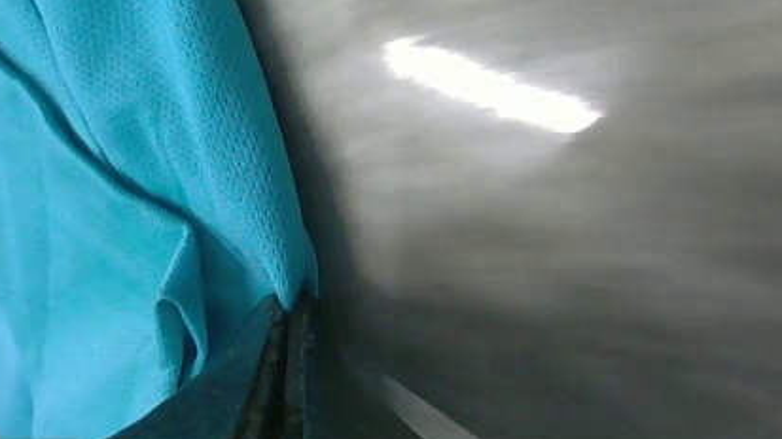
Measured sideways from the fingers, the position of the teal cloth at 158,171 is 2.8 centimetres to the left.
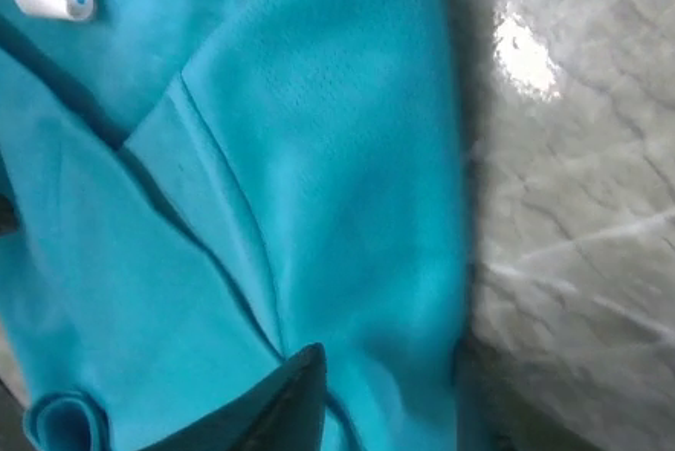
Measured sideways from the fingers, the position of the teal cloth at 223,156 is 4.3 centimetres to the left.
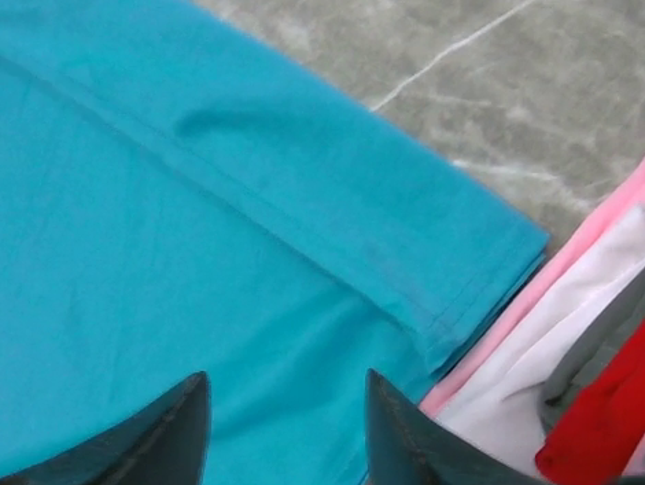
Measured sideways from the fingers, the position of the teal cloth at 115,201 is 9.1 centimetres to the left.
